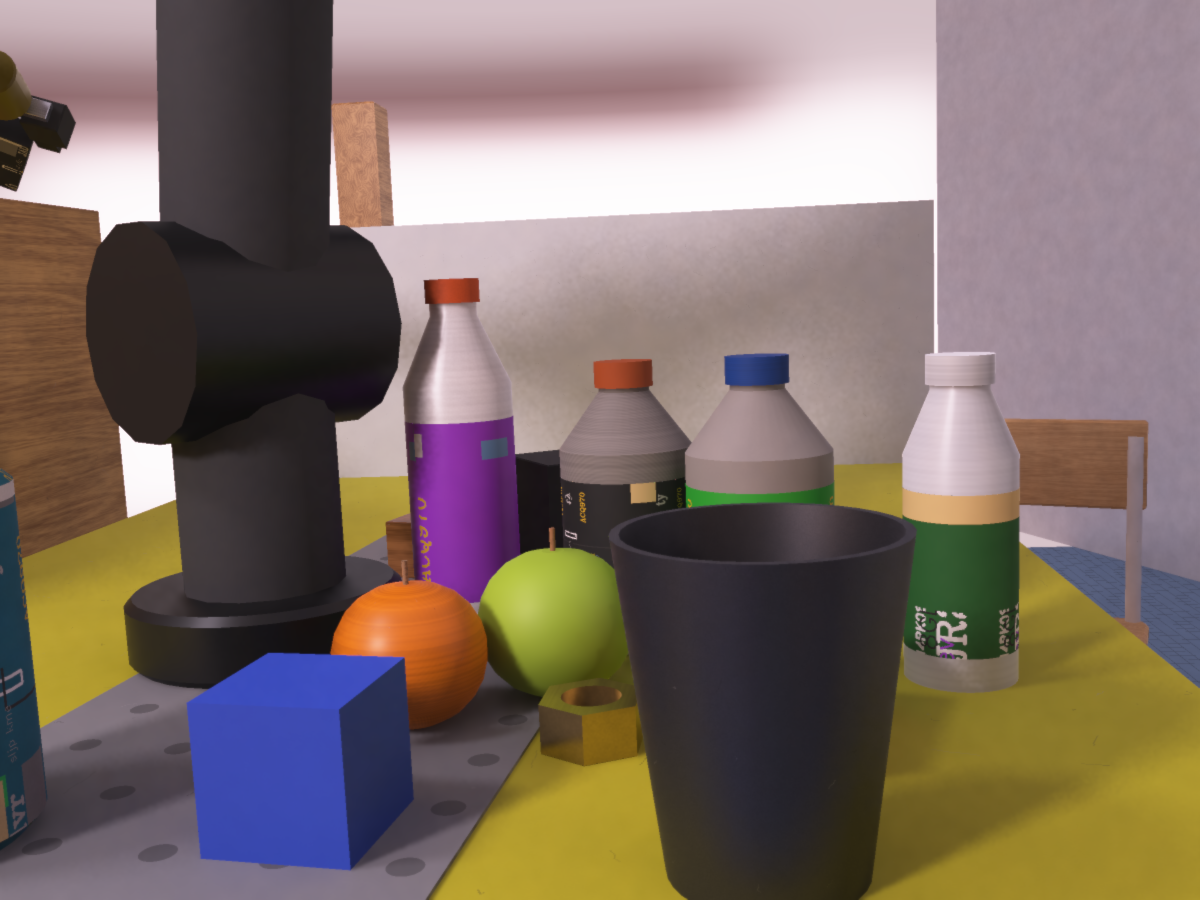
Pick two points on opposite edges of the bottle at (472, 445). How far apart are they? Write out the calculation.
Real size: about 5.9 cm
Edges: (406, 449), (514, 443)
Apparent size = sqrt((514 - 406)^2 + (449 - 443)^2) = 108 px
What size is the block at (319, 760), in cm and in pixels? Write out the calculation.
Real size: about 7.4 cm
Edges: (193, 769), (410, 754)
Apparent size = sqrt((410 - 193)^2 + (769 - 754)^2) = 218 px
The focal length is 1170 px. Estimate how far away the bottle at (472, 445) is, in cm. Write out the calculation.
Depth = focal length * real size / apparent size = 1170 * 5.9 / 108 = 63.9 cm
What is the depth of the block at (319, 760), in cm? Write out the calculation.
Depth = focal length * real size / apparent size = 1170 * 7.4 / 218 = 39.7 cm
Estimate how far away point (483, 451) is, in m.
0.63
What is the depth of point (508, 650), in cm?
49.9
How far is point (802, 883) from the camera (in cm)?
33.1
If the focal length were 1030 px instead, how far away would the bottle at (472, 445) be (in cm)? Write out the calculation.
Depth = focal length * real size / apparent size = 1030 * 5.9 / 108 = 56.3 cm
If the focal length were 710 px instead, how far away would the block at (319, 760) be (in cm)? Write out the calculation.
Depth = focal length * real size / apparent size = 710 * 7.4 / 218 = 24.1 cm
